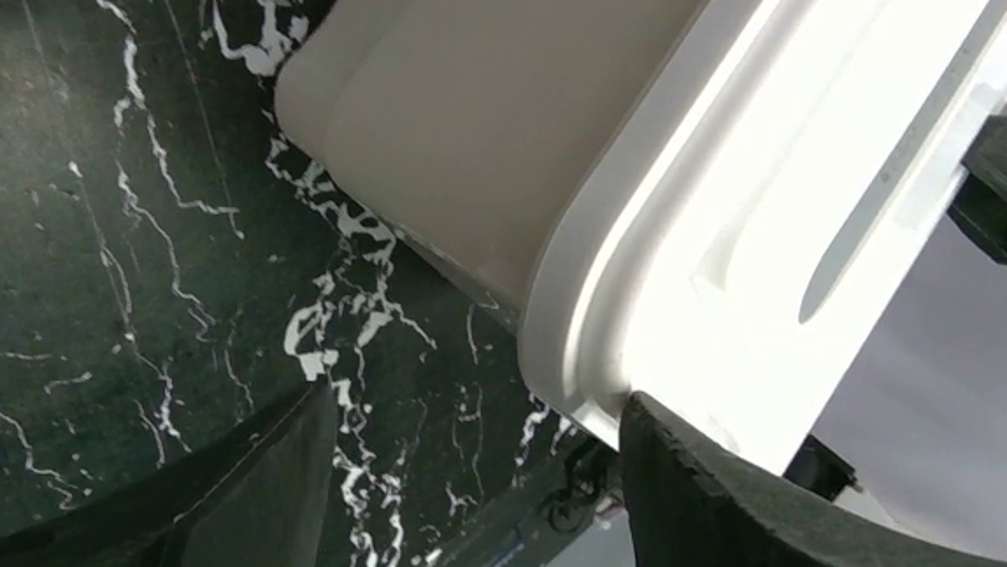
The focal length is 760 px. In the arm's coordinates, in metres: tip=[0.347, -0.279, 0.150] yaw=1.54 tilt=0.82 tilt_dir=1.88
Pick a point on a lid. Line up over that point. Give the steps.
Lid: pixel (757, 208)
Going straight down, the gripper lands at: (157, 171)
Offset right in the image ≈ 0.060 m
Offset up in the image ≈ 0.026 m (measured parallel to the ground, though from here the point appears below the landing spot)
Image right, in the arm's axes = (cos(yaw), sin(yaw)) = (cos(1.54), sin(1.54)) = (0.031, 1.000)
Image up, in the arm's axes = (-sin(yaw), cos(yaw)) = (-1.000, 0.031)
Move = offset right × image right + offset up × image up = 0.060 × (0.031, 1.000) + 0.026 × (-1.000, 0.031) = (-0.024, 0.061) m
New position = tip + move = (0.347, -0.279) + (-0.024, 0.061) = (0.323, -0.218) m
Length of the move = √((-0.024)² + 0.061²) = 0.066 m
Lined up already (within 0.02 m)? 0.066 ≥ 0.02, so no
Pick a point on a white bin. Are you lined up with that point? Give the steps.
White bin: pixel (648, 79)
Going straight down, the gripper lands at: (157, 171)
Offset right in the image ≈ 0.047 m
Offset up in the image ≈ 0.050 m
Image right, in the arm's axes = (cos(yaw), sin(yaw)) = (cos(1.54), sin(1.54)) = (0.031, 1.000)
Image up, in the arm's axes = (-sin(yaw), cos(yaw)) = (-1.000, 0.031)
Move = offset right × image right + offset up × image up = 0.047 × (0.031, 1.000) + 0.050 × (-1.000, 0.031) = (-0.049, 0.049) m
New position = tip + move = (0.347, -0.279) + (-0.049, 0.049) = (0.298, -0.230) m
Length of the move = √((-0.049)² + 0.049²) = 0.069 m
Lined up (within 0.02 m)? 0.069 ≥ 0.02, so no
